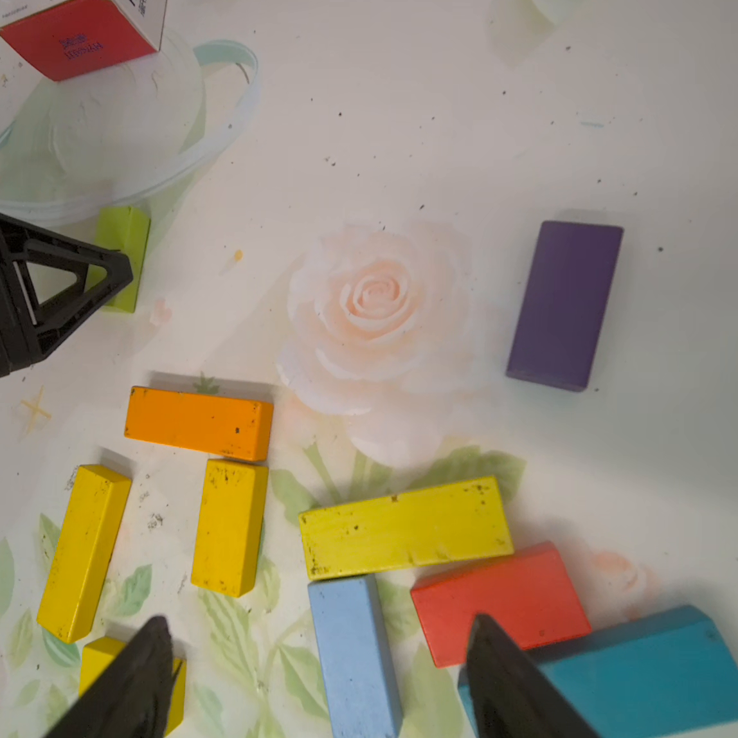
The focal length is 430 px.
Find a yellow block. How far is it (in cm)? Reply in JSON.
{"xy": [402, 525], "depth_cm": 18.6}
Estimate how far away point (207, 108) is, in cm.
27.1
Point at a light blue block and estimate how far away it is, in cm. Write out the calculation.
Pixel: (353, 655)
Endpoints: (321, 667), (391, 655)
Size in the image = √((391 − 321)² + (667 − 655)²) = 71 px
Real size ≈ 3.1 cm
Distance = focal length × real size ÷ size in the image = 430 × 3.1 ÷ 71 = 18.8 cm
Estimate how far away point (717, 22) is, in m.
0.176
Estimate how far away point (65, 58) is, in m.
0.307
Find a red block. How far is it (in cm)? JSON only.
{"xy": [501, 602], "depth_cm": 16.8}
